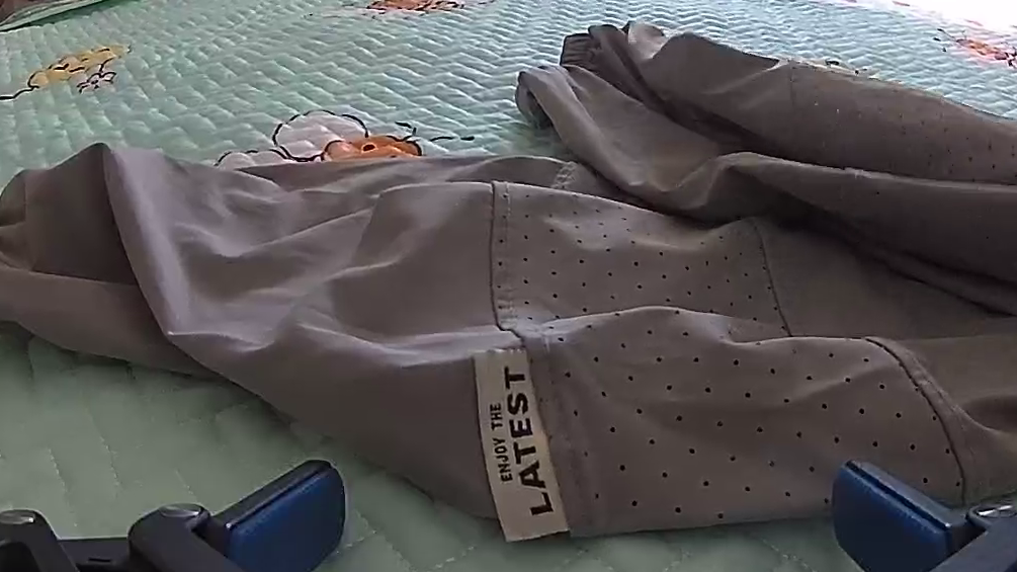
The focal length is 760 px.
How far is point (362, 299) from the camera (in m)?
0.178
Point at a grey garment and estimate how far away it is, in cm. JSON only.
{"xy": [779, 274], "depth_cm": 22.2}
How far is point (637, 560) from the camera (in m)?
0.147
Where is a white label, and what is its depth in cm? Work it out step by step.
Position in the image: (515, 443)
Edges: (493, 350), (535, 537)
Apparent span = sqrt((535 - 493)^2 + (537 - 350)^2) = 192 px
Real span ≈ 3.9 cm
Distance from the camera = focal length * real span / apparent span = 760 * 3.9 / 192 = 15.4 cm
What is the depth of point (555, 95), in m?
0.323
